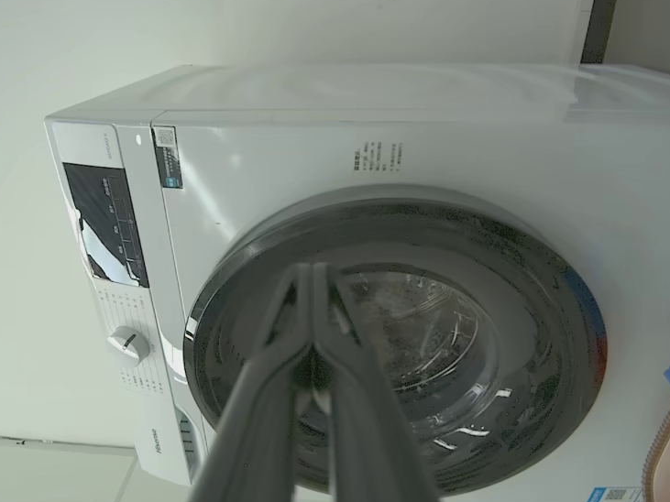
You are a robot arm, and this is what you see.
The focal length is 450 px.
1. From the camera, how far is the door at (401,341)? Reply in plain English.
Roughly 61.0cm from the viewpoint.
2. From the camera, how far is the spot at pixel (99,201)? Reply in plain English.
Roughly 49.6cm from the viewpoint.
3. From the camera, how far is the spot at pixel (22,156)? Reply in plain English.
Roughly 109.6cm from the viewpoint.
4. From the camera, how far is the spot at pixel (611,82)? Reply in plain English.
Roughly 66.9cm from the viewpoint.
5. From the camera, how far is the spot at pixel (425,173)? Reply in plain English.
Roughly 45.5cm from the viewpoint.
